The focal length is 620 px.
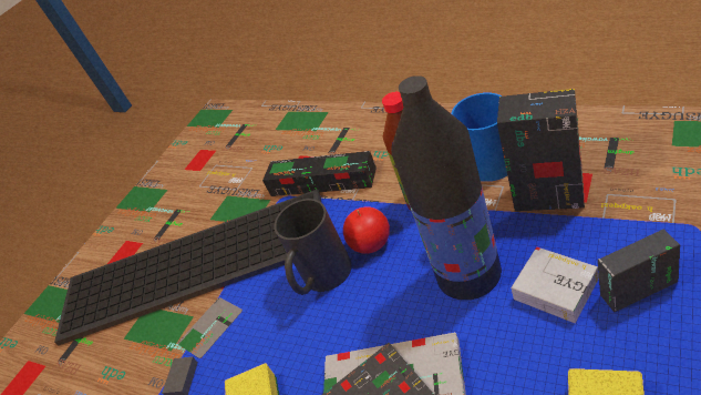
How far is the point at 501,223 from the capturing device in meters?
0.870

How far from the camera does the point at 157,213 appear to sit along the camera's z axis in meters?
1.141

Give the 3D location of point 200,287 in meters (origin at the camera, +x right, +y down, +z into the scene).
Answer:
(-0.221, 0.133, 0.950)

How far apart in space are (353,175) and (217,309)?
0.287 m

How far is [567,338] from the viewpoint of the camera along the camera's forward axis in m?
0.717

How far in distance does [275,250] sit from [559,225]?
0.417m

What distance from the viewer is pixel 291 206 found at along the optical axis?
86.6 cm

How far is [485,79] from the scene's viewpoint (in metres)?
2.394

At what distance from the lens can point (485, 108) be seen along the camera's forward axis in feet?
3.088

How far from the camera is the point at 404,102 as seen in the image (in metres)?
0.630

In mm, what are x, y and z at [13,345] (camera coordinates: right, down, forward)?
(-519, 227, 1012)

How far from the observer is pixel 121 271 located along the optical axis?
3.380ft

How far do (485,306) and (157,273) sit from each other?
1.697ft

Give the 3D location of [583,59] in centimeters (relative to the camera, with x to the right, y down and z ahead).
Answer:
(88.6, -52.5, 229.3)

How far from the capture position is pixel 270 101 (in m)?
1.298

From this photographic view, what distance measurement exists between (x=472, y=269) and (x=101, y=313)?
22.56 inches

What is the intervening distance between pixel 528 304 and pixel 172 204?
0.674 m
